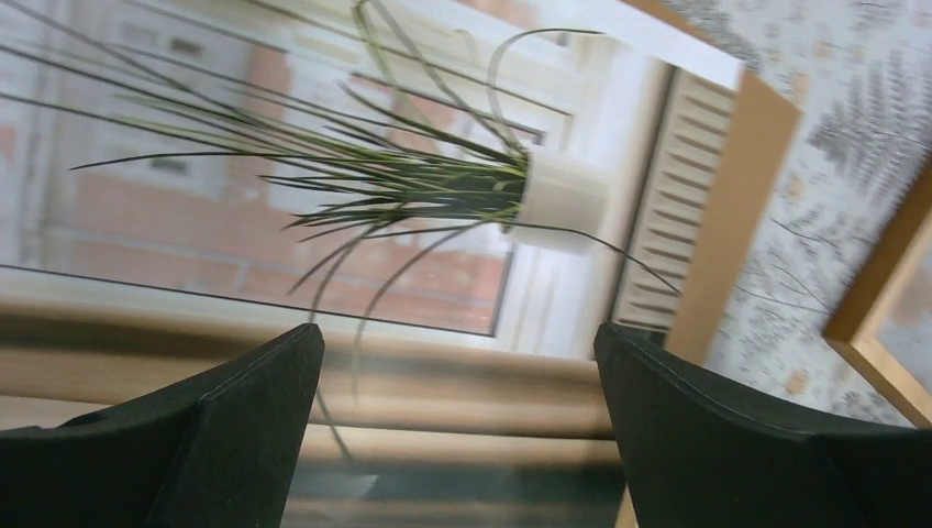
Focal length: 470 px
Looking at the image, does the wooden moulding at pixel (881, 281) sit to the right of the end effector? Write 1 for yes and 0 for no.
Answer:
1
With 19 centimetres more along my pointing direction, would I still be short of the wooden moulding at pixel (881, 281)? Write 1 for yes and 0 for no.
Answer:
0
